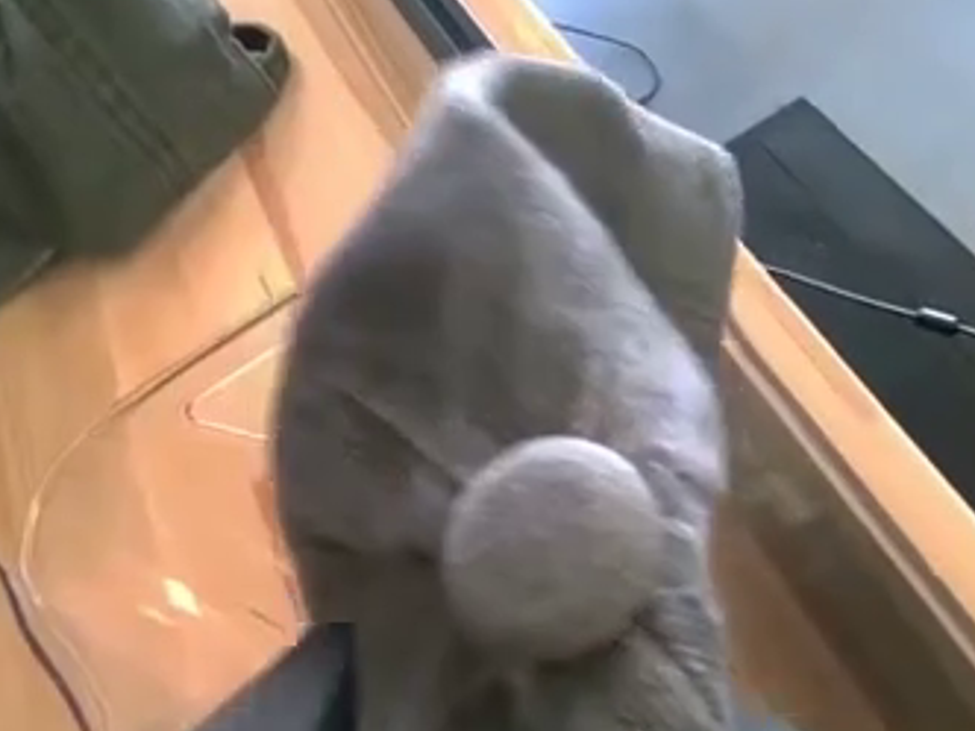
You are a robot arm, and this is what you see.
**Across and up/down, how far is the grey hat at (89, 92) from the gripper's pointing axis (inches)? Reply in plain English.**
Aligning the claw with the grey hat at (89, 92) in the gripper's frame takes 5 in left and 3 in up.

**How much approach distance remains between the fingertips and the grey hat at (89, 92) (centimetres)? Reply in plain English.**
Depth-wise, along the approach, the grey hat at (89, 92) lies in front of the fingers by 35 cm.

